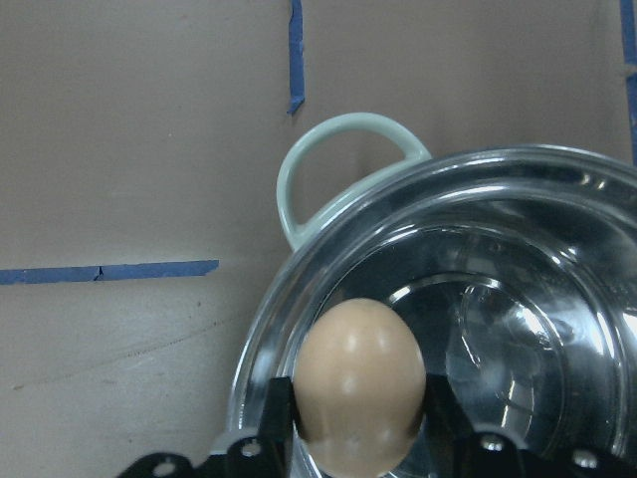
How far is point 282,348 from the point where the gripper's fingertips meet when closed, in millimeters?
39

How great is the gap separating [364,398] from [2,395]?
27.7 centimetres

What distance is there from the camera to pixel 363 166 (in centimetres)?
31.2

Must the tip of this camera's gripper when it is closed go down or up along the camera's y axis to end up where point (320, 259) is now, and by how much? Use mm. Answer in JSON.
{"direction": "up", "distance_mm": 50}

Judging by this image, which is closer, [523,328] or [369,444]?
[369,444]

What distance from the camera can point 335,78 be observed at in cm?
31.6

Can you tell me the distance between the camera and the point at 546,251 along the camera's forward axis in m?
0.248

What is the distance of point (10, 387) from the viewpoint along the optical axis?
0.982ft

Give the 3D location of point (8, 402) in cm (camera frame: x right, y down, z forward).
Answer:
(-20.5, 10.8, 29.9)

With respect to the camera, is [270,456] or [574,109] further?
[574,109]

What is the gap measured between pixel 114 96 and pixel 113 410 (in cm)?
21.0

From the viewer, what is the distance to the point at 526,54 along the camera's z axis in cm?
31.9

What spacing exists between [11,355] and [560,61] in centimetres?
42.0

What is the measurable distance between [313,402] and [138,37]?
0.930 ft

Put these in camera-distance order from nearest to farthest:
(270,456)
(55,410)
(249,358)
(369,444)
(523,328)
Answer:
(270,456) → (369,444) → (249,358) → (523,328) → (55,410)

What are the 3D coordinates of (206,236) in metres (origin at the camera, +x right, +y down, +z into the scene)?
(-0.078, -0.001, 0.307)

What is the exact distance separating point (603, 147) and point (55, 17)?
38.8 cm

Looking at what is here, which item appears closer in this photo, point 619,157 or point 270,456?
point 270,456

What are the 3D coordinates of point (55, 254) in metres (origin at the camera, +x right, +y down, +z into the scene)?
(-0.178, 0.011, 0.306)

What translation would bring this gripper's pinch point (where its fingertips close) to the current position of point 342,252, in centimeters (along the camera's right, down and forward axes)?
(-0.4, -5.3, 2.6)

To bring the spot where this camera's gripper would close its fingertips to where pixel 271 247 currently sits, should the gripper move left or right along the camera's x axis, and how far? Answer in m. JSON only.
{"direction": "left", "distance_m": 0.046}

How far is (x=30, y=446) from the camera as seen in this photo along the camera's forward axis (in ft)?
0.974

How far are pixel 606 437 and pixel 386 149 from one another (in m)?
0.213

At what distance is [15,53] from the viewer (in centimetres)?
31.5

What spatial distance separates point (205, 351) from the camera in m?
0.302

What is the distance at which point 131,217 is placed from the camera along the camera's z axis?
308mm

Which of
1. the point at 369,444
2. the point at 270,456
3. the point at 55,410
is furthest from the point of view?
the point at 55,410
